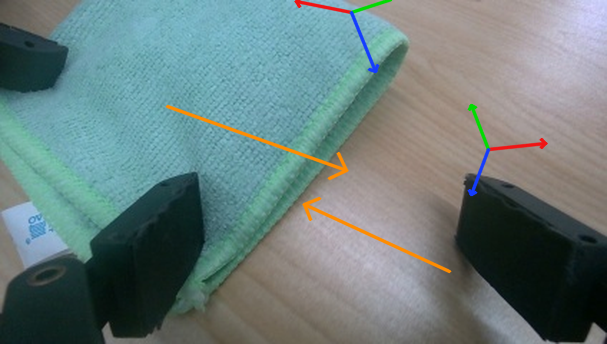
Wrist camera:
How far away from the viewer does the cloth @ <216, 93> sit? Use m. 0.097
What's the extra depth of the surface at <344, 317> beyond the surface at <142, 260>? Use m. 0.030
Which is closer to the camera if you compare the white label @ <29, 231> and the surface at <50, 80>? white label @ <29, 231>
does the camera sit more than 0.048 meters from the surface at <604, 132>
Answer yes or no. yes
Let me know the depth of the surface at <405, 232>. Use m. 0.101
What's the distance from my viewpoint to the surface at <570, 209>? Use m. 0.103
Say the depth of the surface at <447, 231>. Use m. 0.101
